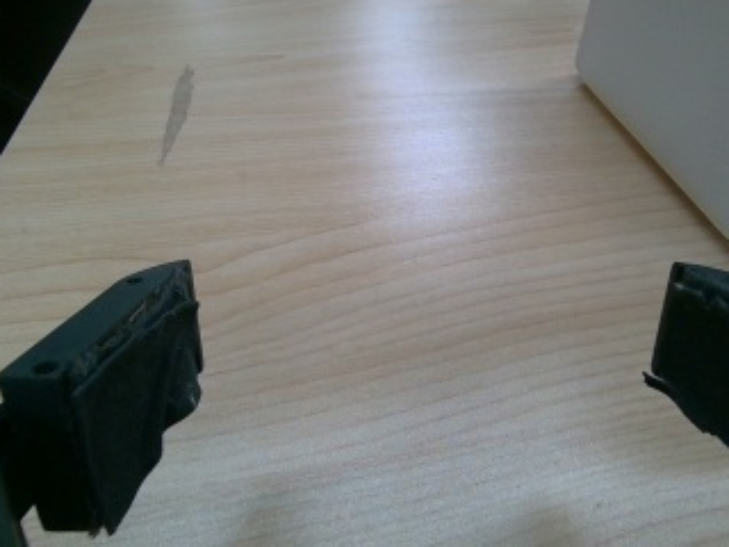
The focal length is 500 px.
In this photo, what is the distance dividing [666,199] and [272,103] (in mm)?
184

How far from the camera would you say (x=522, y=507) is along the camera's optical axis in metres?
0.116

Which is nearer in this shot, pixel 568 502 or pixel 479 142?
pixel 568 502

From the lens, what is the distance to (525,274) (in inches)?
6.58

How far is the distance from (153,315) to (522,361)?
0.105 m

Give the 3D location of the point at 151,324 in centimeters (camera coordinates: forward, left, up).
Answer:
(7.5, 3.2, -0.8)

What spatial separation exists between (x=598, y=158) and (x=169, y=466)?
199 mm

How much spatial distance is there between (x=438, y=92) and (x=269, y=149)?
9.4 centimetres

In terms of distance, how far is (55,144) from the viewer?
0.746ft

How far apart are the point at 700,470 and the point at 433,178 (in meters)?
0.133

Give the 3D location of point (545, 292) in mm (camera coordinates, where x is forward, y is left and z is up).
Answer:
(162, -60, -6)

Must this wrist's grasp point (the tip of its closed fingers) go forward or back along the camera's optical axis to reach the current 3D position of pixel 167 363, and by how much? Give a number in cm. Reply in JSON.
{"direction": "back", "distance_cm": 3.4}

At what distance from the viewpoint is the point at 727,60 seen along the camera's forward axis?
16.0 cm

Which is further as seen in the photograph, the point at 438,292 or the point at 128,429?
the point at 438,292

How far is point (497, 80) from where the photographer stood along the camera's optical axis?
260 millimetres

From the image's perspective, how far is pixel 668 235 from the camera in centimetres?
17.9

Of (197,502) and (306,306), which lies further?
(306,306)

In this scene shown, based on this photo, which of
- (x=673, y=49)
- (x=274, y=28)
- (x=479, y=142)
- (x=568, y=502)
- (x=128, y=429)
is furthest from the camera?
(x=274, y=28)

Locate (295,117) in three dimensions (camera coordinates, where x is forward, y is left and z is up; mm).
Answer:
(239, 33, 75)

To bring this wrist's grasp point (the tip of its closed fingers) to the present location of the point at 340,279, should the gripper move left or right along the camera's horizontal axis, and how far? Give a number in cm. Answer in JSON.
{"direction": "left", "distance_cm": 2.0}

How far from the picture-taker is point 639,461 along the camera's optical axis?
0.404ft

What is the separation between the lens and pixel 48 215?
7.63 inches

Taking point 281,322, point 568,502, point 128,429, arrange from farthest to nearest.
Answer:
point 281,322, point 568,502, point 128,429

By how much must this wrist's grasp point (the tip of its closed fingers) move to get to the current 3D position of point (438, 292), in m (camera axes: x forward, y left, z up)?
(0.049, -0.012, 0.001)

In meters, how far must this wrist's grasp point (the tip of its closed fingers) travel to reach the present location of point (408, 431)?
0.038

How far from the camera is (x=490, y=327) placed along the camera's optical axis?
0.501ft
